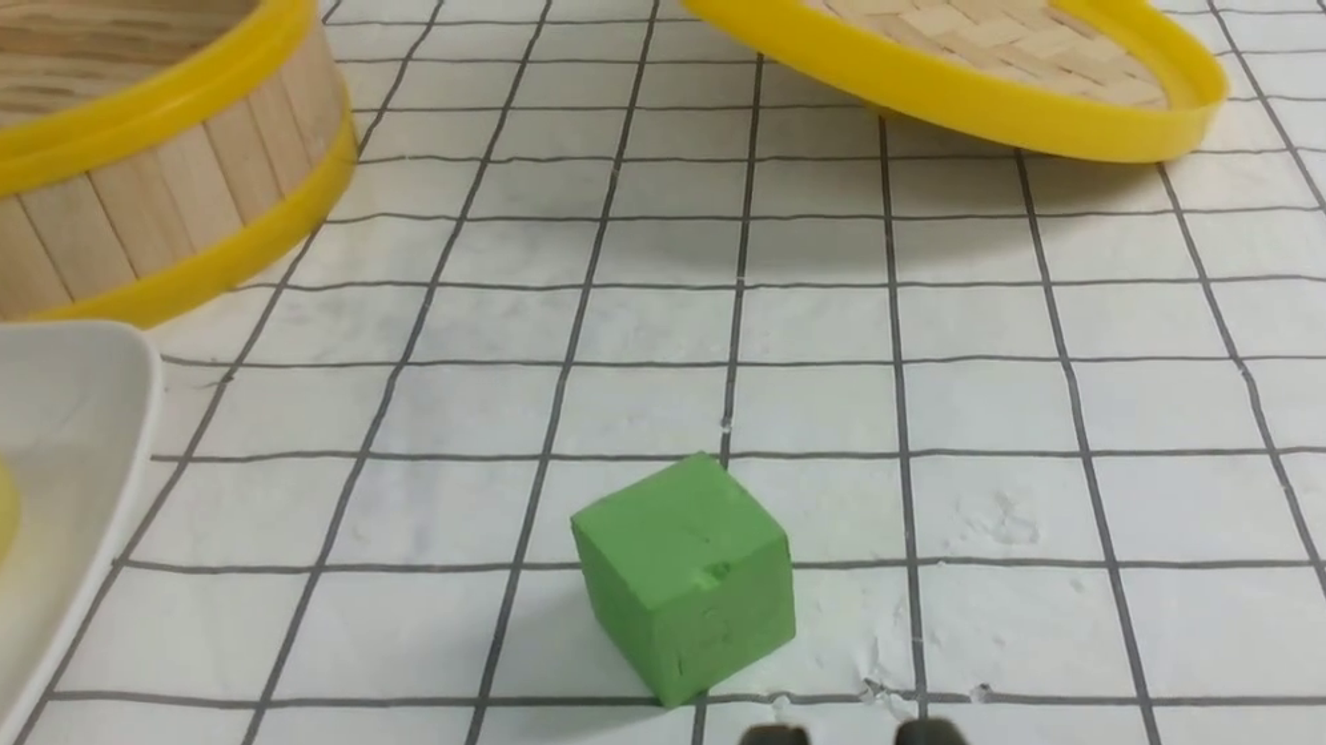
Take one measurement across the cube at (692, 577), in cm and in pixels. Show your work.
Physical span ~ 4.8 cm
Endpoints: (635, 483), (746, 666)
Span in the image = sqrt((746 - 635)**2 + (666 - 483)**2) = 214 px
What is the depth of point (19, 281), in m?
0.341
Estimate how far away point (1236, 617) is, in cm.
28.0
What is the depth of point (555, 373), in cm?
35.2
